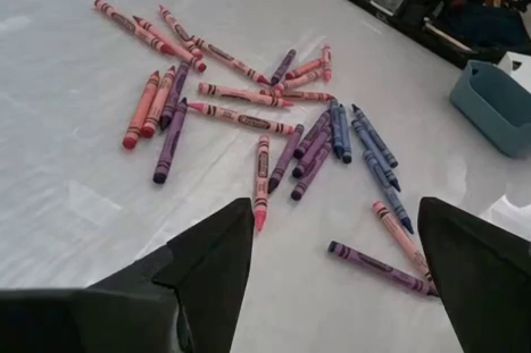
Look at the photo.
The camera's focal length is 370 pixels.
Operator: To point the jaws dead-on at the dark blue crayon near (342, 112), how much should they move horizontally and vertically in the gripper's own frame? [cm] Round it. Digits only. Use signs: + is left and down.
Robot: -3, 3
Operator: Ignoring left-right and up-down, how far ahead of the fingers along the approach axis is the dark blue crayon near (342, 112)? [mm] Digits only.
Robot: 251
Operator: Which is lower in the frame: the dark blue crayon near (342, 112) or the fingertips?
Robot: the fingertips
